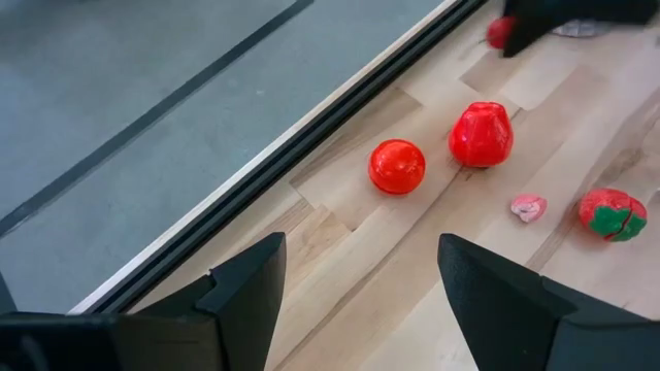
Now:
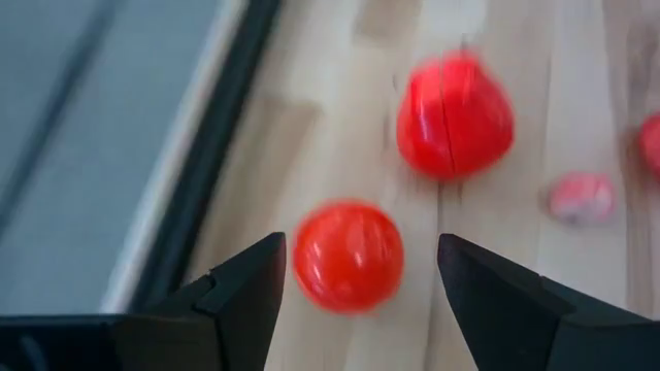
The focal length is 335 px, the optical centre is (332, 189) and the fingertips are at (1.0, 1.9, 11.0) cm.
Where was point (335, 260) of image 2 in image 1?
[389, 162]
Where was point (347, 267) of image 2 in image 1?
[394, 166]
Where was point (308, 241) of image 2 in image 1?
[382, 150]
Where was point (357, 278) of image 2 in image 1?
[395, 174]
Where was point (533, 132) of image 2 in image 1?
[526, 167]
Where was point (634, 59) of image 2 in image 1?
[616, 163]
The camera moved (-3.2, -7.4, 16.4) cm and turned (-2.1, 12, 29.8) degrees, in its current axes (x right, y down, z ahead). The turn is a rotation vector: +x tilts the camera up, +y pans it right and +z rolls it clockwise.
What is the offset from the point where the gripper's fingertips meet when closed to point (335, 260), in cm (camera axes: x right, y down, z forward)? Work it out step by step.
Match in image 1: (389, 162)
Lens distortion: small
Without the rotation = (389, 162) rotated by (2.1, -12, -29.8) degrees = (298, 144)
Shift in y = 144 - 260 = -116 px
Pixels from centre = 144 - 189 = -45 px
Depth = (focal length * move down - pixels from centre * move ahead) / shift = (335 * (-7.4) - (-45) * 16.4) / (-116) = (-2479 - (-738)) / (-116) = -1741 / (-116) = 15.0 cm
Right of the camera = (x - centre x) * depth / focal length = (335 - 332) * 15.0 / 335 = 0.1 cm
Down from the camera = (y - centre y) * depth / focal length = (260 - 189) * 15.0 / 335 = 3.2 cm
From the fingertips = (right, down, depth) - fingertips = (0.1, 3.2, 15.0) - (1.0, 1.9, 11.0) = (-0.9, 1.3, 4.0) cm
Between the fingers? no
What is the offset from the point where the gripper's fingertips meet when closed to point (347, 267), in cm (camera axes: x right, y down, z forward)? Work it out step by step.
Match in image 1: (394, 166)
Lens distortion: small
Without the rotation = (394, 166) rotated by (2.1, -12, -29.8) degrees = (304, 145)
Shift in y = 145 - 267 = -122 px
Pixels from centre = 145 - 189 = -44 px
Depth = (focal length * move down - pixels from centre * move ahead) / shift = (335 * (-7.4) - (-44) * 16.4) / (-122) = (-2479 - (-721.6)) / (-122) = -1757.4 / (-122) = 14.4 cm
Right of the camera = (x - centre x) * depth / focal length = (347 - 332) * 14.4 / 335 = 0.6 cm
Down from the camera = (y - centre y) * depth / focal length = (267 - 189) * 14.4 / 335 = 3.4 cm
From the fingertips = (right, down, depth) - fingertips = (0.6, 3.4, 14.4) - (1.0, 1.9, 11.0) = (-0.4, 1.5, 3.4) cm
Between the fingers? no
